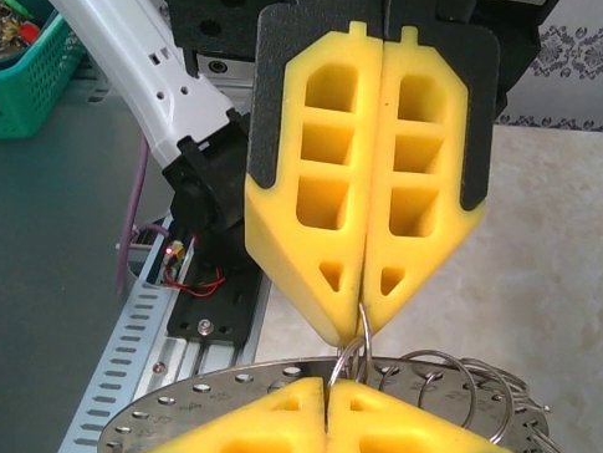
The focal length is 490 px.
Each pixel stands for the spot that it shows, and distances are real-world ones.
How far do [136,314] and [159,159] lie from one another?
151mm

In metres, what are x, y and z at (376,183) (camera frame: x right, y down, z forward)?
(0.015, -0.009, 0.100)

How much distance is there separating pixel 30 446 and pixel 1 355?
0.092 metres

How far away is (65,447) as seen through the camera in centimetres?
37.3

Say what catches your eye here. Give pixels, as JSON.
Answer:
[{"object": "keyring", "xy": [473, 391]}]

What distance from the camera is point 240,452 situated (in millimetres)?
72

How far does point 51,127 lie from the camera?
64.1cm

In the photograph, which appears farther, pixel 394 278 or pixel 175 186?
pixel 175 186

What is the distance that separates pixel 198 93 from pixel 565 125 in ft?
1.834

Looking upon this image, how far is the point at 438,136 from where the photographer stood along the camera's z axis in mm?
101

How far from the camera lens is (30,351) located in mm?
428

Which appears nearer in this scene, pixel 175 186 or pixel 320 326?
pixel 320 326

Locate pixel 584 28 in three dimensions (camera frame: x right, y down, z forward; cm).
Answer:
(35.2, -24.7, 58.3)

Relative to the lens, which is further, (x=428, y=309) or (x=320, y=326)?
(x=428, y=309)

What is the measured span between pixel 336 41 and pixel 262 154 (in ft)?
0.092

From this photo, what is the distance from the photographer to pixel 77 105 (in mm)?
672

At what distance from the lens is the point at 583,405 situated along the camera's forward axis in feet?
1.232

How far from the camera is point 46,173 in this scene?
1.904 feet
